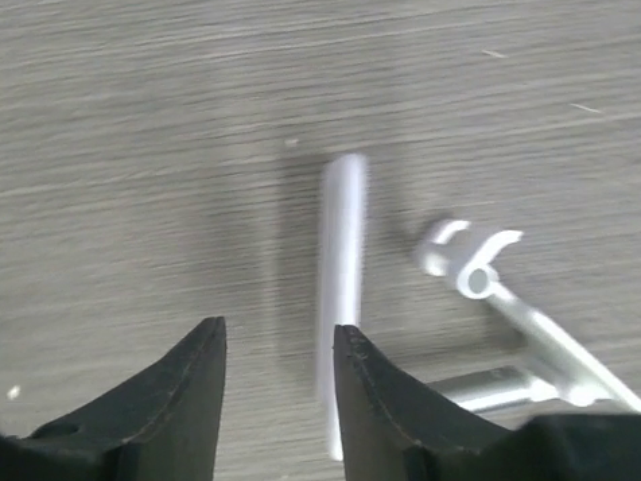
**Question:** Depth reading at the spot at (133, 439)?
**Answer:** 0.064 m

**Question:** Estimate how far from the lens the spot at (282, 222) is.
**Answer:** 0.235 m

**Question:** How much distance lies between the spot at (133, 439) and the spot at (275, 477), point to point?
**Answer:** 0.202 m

